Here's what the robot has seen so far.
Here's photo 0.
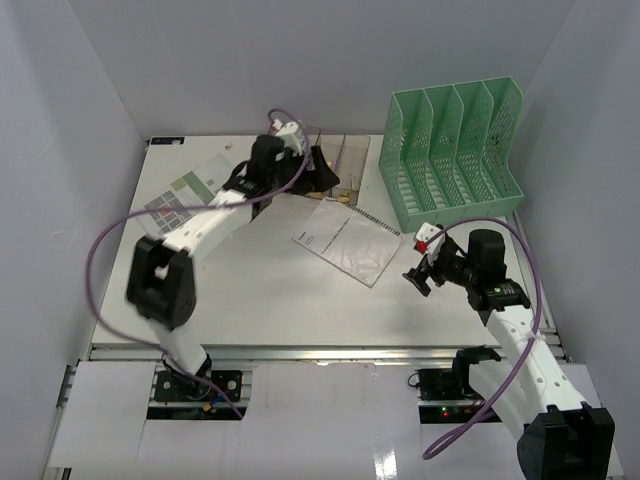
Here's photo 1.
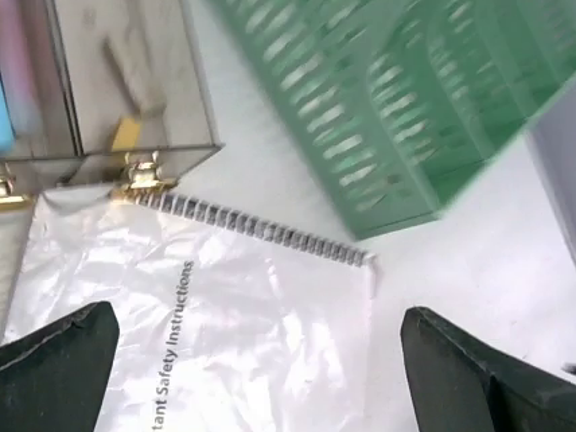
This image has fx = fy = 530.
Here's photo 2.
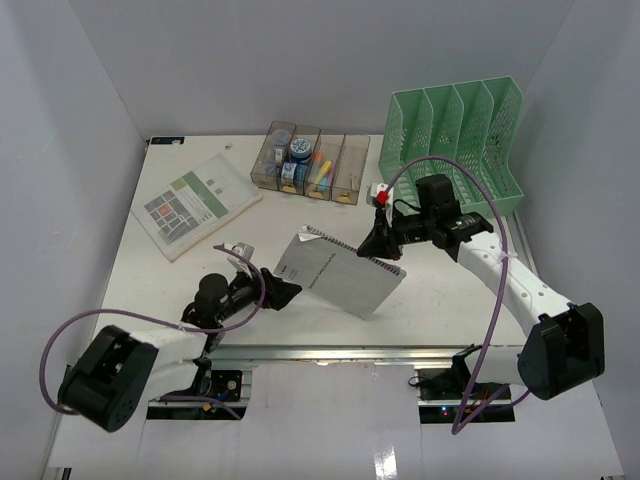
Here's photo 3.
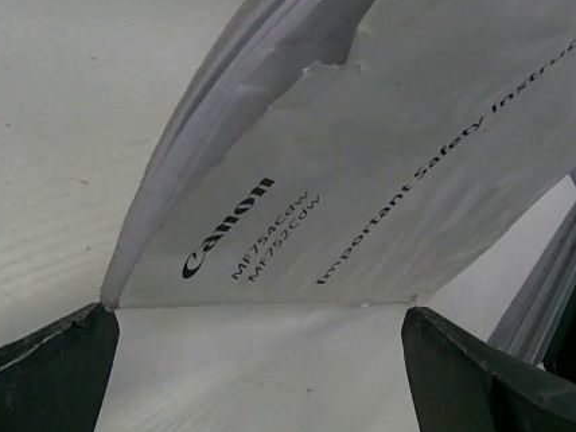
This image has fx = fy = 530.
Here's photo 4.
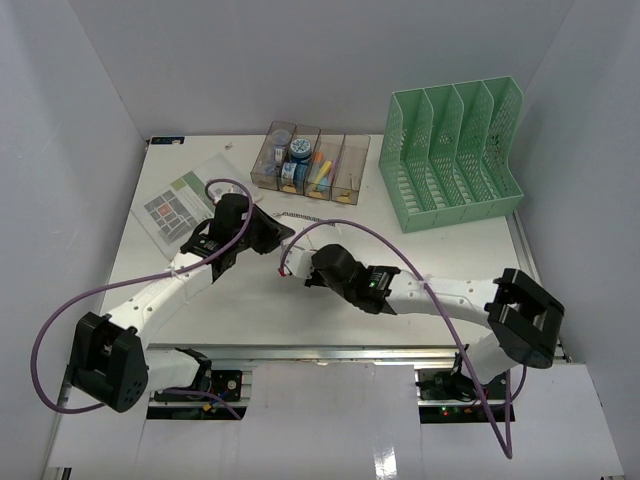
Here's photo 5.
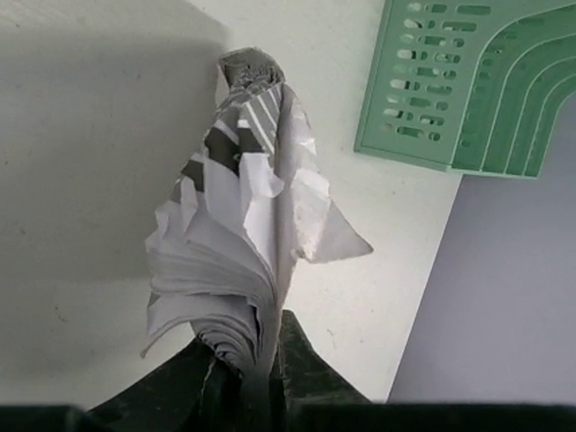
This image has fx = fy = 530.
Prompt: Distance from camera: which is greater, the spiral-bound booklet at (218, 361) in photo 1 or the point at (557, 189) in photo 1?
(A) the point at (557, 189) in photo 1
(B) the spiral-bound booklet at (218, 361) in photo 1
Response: A

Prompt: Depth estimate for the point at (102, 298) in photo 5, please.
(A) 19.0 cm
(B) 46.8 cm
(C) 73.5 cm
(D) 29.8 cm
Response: D

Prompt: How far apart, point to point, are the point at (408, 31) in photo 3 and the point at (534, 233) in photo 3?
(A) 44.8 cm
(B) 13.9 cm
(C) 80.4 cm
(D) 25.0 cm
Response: A

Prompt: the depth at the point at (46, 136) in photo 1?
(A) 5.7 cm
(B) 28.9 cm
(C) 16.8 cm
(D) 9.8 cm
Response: B

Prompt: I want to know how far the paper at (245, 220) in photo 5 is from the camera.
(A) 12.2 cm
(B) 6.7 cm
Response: A

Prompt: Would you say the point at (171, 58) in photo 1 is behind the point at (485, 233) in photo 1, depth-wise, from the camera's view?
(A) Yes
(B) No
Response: B

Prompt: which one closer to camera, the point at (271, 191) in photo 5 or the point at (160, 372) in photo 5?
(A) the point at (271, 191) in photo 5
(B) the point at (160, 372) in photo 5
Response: B

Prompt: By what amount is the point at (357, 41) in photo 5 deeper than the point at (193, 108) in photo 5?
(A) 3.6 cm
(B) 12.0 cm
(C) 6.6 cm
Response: B

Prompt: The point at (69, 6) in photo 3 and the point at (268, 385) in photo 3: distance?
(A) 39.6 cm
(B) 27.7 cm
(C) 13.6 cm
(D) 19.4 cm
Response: D

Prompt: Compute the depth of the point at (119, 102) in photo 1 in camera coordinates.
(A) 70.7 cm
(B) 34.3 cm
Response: B

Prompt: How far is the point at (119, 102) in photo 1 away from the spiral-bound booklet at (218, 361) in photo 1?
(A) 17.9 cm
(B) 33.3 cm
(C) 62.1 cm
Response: A

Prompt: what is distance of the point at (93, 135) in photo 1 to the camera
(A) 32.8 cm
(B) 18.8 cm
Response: A

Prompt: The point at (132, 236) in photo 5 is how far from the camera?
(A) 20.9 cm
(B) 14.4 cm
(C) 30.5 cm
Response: C

